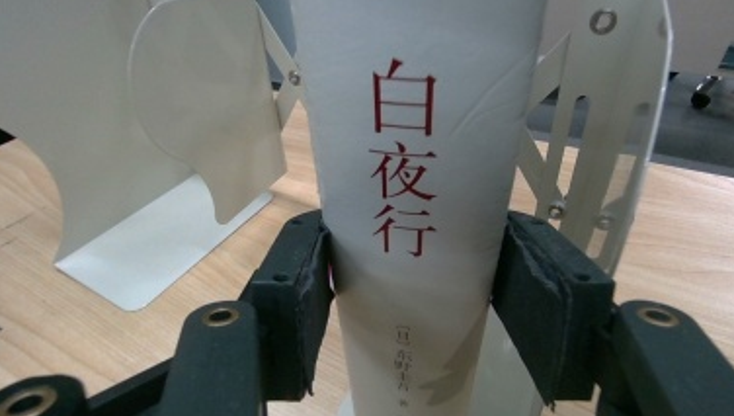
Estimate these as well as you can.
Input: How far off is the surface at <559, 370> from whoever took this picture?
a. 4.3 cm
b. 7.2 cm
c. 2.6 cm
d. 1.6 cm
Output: b
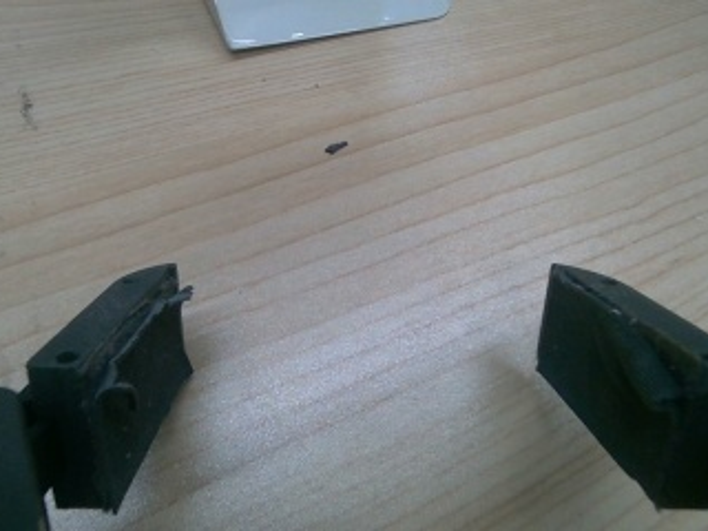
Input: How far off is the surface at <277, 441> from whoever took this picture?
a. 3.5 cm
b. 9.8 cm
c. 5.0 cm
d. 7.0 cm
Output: b
